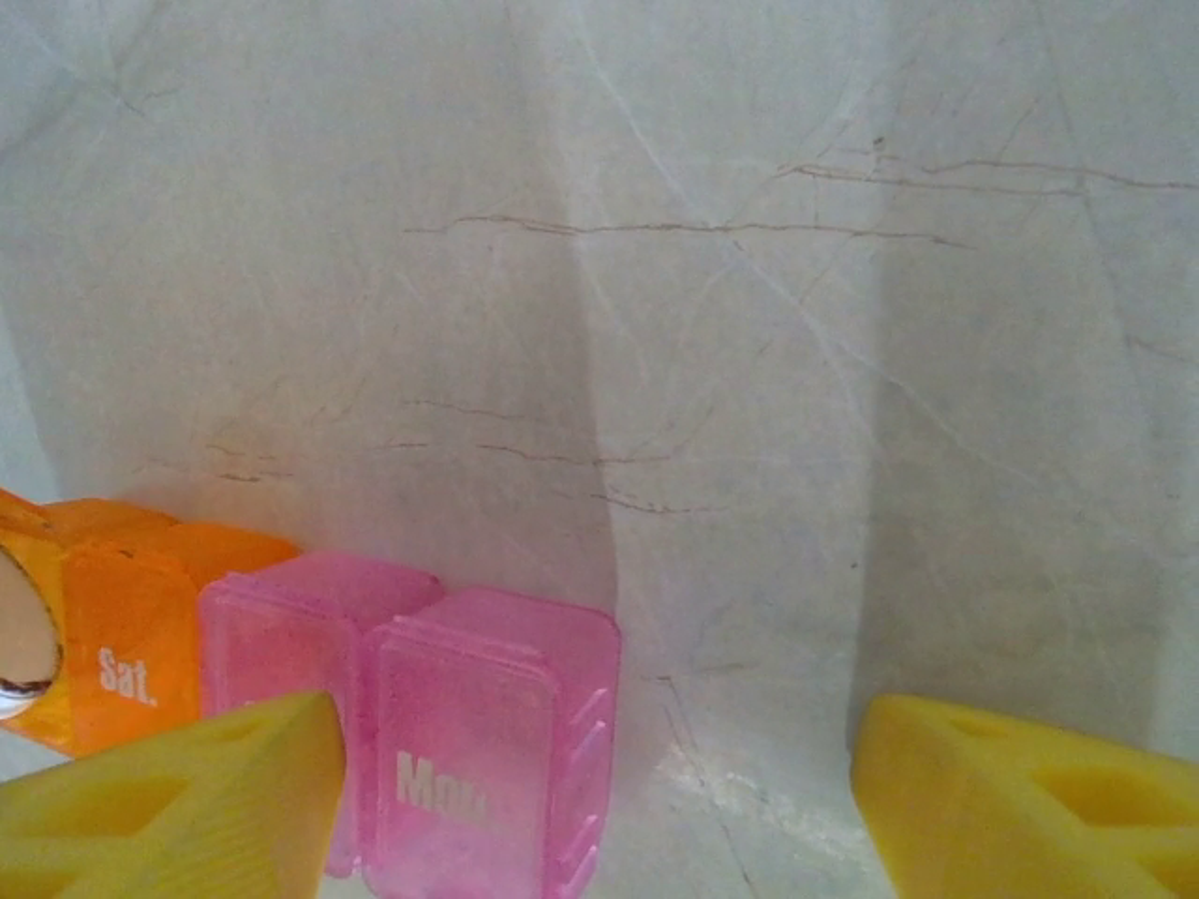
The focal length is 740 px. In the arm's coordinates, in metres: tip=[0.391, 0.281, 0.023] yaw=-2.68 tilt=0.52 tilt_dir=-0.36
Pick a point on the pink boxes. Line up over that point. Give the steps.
Pink boxes: pixel (471, 733)
Going straight down, the gripper lands at: (602, 729)
Gap right in the image ~ -0.014 m
Gap up in the image ~ 0.000 m
Image right, in the arm's axes = (cos(yaw), sin(yaw)) = (cos(-2.68), sin(-2.68)) = (-0.895, -0.445)
Image up, in the arm's axes = (-sin(yaw), cos(yaw)) = (0.445, -0.895)
Move = gap right * image right + gap up * image up = -0.014 * (-0.895, -0.445) + 0.000 * (0.445, -0.895) = (0.013, 0.006) m
New position = tip + move = (0.391, 0.281) + (0.013, 0.006) = (0.404, 0.287) m
Distance to move = sqrt(0.013**2 + 0.006**2) = 0.014 m
Lined up before moving (within 0.02 m)? 0.014 < 0.02, so yes
